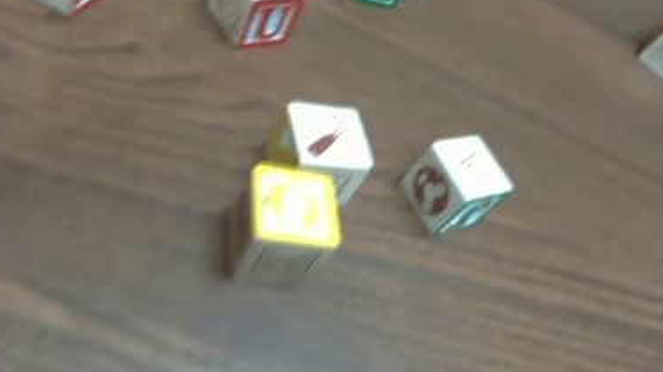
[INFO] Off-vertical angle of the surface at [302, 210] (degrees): 89
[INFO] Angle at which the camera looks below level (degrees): 46
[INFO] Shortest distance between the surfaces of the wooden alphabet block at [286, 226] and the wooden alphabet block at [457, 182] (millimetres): 58
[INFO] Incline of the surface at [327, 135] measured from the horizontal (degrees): 0
